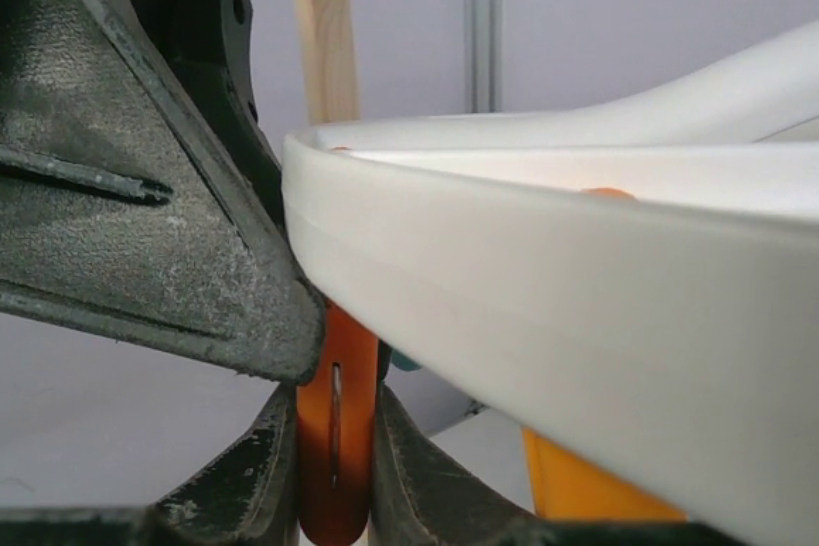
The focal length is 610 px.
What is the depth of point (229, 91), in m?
0.16
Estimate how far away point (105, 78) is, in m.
0.10
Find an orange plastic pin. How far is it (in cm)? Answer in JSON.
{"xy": [335, 399], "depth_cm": 11.1}
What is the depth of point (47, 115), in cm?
10.4
